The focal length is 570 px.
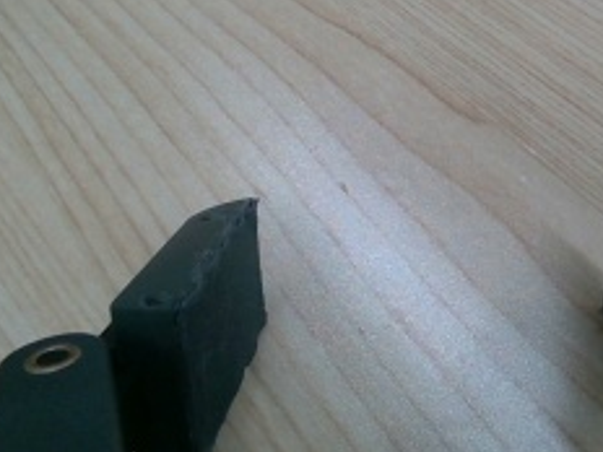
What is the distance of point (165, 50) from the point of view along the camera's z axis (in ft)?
0.477

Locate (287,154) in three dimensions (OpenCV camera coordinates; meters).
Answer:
(-0.003, -0.016, 0.125)

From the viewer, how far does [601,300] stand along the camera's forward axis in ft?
0.327

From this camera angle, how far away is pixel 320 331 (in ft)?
0.345

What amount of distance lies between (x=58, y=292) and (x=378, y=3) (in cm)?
10.1

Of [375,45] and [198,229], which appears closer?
[198,229]

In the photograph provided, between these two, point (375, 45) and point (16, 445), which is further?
point (375, 45)

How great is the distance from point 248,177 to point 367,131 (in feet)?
0.093

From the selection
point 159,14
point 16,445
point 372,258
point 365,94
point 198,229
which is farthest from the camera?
point 159,14

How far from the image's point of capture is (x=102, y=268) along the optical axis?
11.8 cm

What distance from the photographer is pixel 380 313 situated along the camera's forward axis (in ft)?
0.345

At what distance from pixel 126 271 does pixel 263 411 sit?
0.130 feet

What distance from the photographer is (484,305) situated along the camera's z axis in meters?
0.103

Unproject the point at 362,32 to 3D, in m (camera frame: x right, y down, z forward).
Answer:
(0.016, -0.049, 0.140)

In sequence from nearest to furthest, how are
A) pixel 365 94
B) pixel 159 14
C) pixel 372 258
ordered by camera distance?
pixel 372 258 < pixel 365 94 < pixel 159 14

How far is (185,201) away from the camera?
0.403 ft

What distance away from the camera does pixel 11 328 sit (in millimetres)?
114

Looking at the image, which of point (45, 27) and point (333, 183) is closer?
point (333, 183)

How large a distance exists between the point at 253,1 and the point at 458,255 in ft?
0.292

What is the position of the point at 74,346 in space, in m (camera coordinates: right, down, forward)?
(-0.025, 0.013, 0.068)

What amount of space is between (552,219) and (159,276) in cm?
7.8

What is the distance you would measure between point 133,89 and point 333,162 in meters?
0.053

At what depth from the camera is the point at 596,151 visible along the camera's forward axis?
11.5 cm
